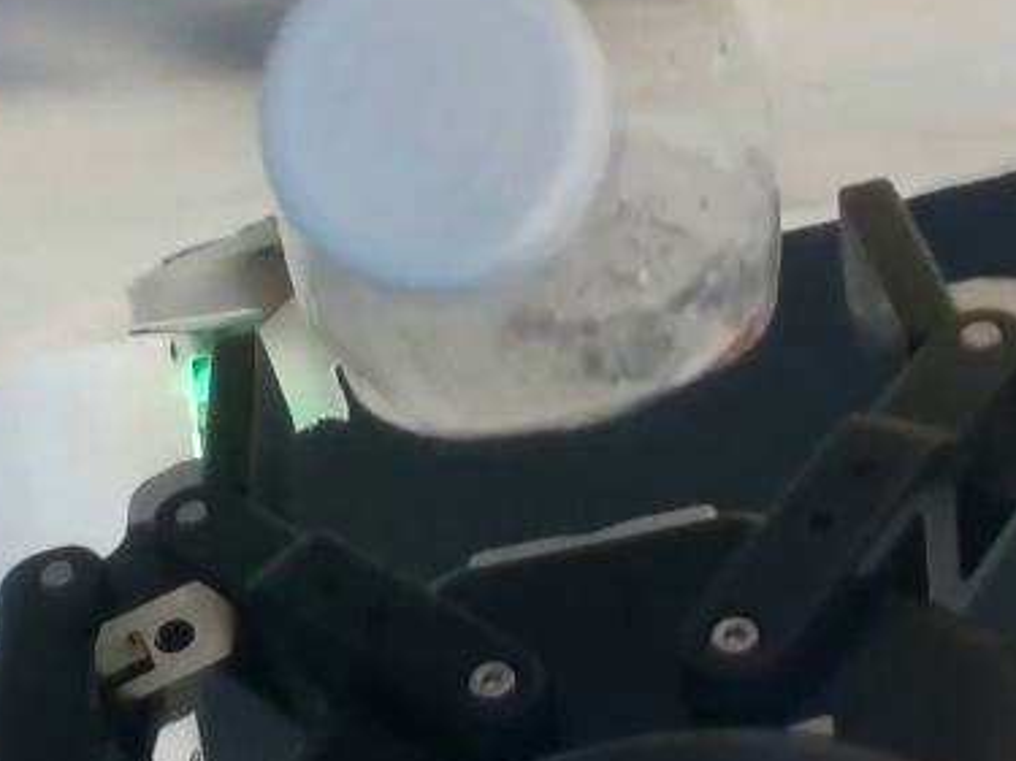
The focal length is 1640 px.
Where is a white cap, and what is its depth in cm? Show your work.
Position in the image: (437, 112)
Endpoints: (264, 111), (610, 111)
Apparent size = 610 - 264 = 346 px
Actual size ≈ 3.2 cm
Distance from the camera = focal length * actual size / apparent size = 1640 * 3.2 / 346 = 15.2 cm
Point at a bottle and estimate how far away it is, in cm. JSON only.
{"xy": [526, 190], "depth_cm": 14.9}
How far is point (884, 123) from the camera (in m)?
0.493
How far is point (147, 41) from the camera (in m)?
0.239
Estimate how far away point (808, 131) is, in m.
0.479
